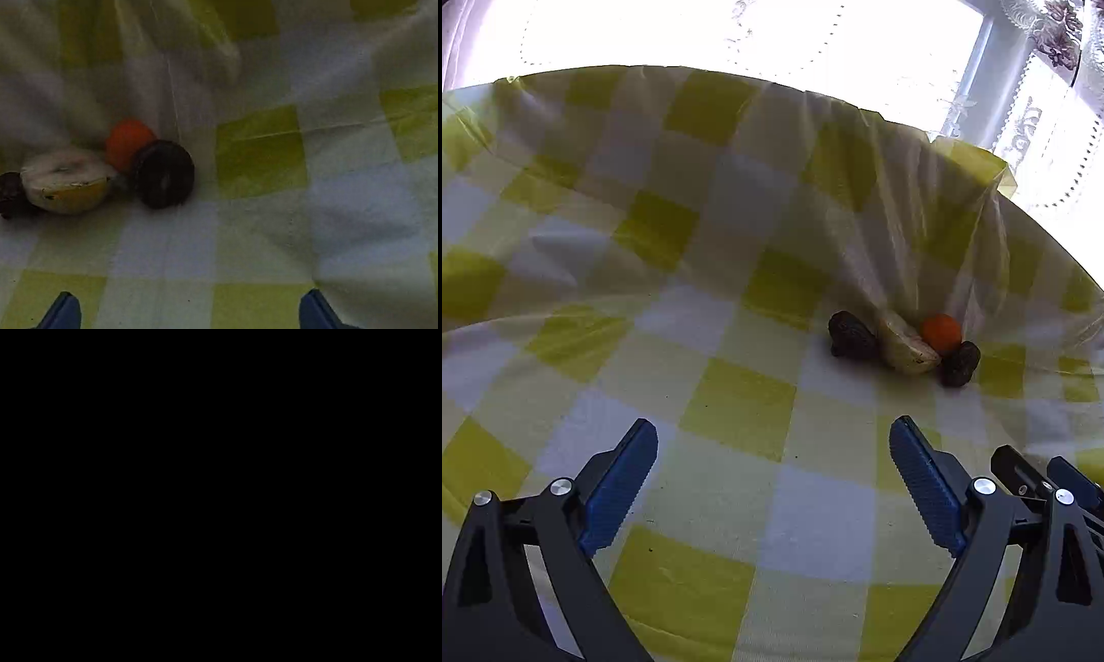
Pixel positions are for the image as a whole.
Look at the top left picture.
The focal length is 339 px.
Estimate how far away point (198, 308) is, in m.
0.160
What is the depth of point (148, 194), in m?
0.204
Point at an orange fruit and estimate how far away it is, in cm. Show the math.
Pixel: (128, 143)
Opposite edges: (109, 163), (144, 123)
Size in pixels = sqrt((144 - 109)^2 + (163 - 123)^2) = 53 px
True size: about 3.4 cm
Depth = focal length * true size / size in pixels = 339 * 3.4 / 53 = 21.7 cm
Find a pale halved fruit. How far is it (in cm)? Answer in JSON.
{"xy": [68, 183], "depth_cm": 19.1}
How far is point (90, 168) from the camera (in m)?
0.209
